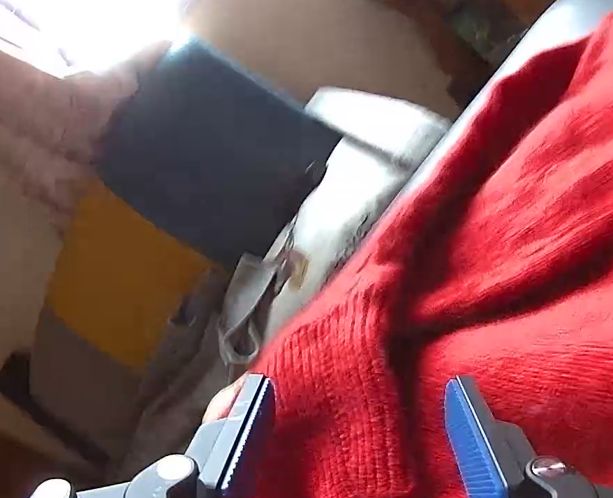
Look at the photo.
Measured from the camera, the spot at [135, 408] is 95.3 cm away.
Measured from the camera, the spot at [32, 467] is 130.7 cm away.
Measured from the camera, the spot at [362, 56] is 107.8 cm away.
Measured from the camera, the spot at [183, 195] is 93.3 cm away.
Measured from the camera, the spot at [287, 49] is 104.9 cm away.
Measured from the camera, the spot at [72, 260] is 100.8 cm away.
